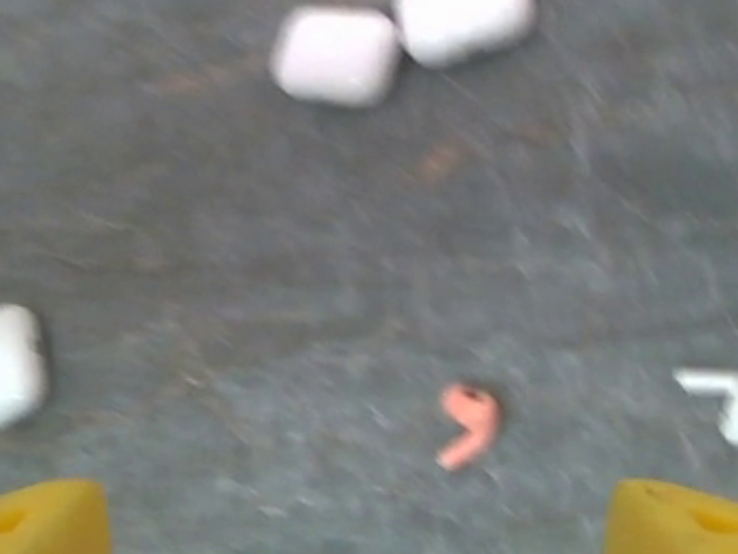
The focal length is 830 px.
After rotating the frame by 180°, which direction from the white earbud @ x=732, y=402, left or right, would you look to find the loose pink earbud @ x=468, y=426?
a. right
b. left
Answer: a
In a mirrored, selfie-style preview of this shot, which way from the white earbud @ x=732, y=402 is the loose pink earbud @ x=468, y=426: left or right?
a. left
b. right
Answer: b
